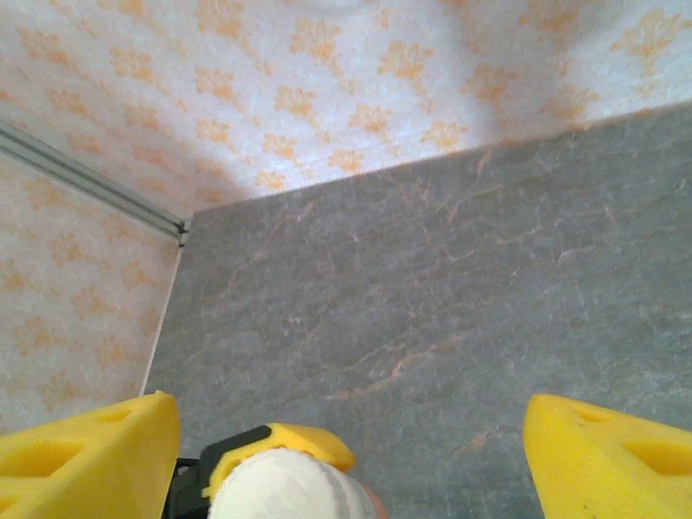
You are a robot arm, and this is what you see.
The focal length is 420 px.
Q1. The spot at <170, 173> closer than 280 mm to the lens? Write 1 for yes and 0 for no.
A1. 0

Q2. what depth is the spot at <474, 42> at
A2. 405 mm.

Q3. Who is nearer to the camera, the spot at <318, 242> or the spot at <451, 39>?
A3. The spot at <451, 39>.

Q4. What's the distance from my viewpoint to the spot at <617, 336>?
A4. 387 mm.

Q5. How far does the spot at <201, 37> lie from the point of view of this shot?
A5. 436 mm.

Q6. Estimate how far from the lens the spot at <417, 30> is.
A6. 401 mm.

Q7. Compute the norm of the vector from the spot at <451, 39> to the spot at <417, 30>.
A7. 34 mm.

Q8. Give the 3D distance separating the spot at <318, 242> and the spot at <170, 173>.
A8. 285 mm.

